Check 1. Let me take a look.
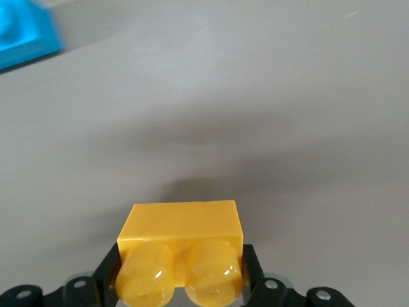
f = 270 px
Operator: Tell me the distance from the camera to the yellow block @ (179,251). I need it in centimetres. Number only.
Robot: 13.2
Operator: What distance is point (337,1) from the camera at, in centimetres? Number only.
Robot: 21.2
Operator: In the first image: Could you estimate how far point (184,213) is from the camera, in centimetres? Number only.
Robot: 15.2
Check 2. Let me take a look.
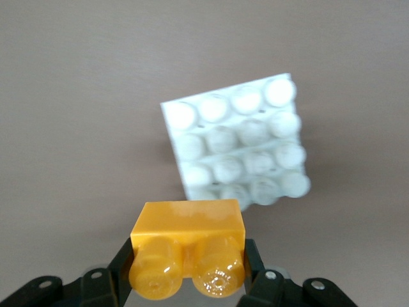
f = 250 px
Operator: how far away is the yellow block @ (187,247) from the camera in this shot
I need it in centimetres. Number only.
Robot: 13.3
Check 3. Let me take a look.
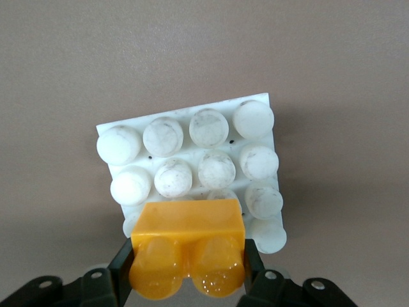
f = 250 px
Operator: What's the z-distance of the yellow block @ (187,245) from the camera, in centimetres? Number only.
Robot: 13.3
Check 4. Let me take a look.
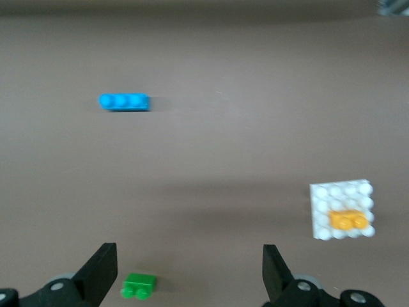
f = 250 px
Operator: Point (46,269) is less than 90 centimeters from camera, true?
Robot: Yes
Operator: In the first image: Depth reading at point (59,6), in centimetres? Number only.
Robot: 20.4
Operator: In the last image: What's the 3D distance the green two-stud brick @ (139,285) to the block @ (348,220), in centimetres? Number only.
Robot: 48.0
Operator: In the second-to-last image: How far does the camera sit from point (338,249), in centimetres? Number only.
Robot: 23.1
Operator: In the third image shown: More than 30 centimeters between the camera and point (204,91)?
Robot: No
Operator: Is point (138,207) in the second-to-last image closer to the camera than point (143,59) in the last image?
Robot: Yes
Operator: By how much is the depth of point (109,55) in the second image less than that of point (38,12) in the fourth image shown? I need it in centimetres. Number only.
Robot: 32.3
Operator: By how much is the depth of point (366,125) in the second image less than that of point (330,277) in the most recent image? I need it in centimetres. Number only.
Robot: 31.7
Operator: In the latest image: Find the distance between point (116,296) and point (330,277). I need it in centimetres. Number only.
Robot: 51.9
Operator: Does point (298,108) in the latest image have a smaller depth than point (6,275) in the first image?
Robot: No
